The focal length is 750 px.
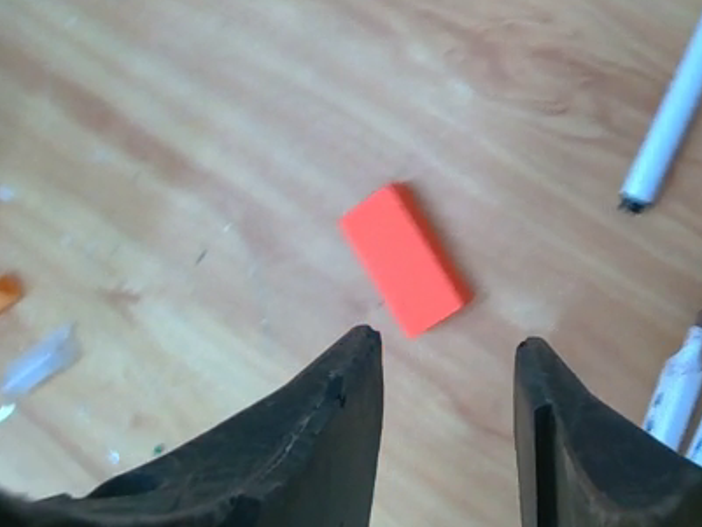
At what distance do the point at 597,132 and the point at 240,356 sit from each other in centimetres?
16.6

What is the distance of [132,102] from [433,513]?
20.3 centimetres

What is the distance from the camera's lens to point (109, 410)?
34.8cm

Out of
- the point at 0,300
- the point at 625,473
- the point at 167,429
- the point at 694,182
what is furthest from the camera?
the point at 0,300

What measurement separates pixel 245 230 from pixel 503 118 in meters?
0.112

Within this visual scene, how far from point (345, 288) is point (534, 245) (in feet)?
0.246

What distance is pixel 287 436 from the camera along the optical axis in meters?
0.094

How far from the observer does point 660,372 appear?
238mm

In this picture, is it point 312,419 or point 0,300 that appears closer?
point 312,419

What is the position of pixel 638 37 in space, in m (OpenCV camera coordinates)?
(0.092, -0.073, 0.229)

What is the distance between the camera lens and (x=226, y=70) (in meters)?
0.301

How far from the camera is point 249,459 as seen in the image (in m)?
0.087

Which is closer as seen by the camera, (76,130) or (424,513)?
(424,513)

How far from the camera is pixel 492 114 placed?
254mm

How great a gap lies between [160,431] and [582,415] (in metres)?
0.270

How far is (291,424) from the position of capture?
0.321ft

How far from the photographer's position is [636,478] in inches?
2.89

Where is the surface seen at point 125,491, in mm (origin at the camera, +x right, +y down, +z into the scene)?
(-21, 22, 77)

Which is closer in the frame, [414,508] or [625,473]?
[625,473]

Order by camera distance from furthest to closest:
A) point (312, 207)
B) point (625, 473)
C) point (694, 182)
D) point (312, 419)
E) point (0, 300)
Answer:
point (0, 300), point (312, 207), point (694, 182), point (312, 419), point (625, 473)

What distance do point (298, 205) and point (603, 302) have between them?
120 mm

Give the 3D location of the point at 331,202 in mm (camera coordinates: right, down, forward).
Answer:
(-6, -23, 287)

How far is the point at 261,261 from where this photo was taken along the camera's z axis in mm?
304
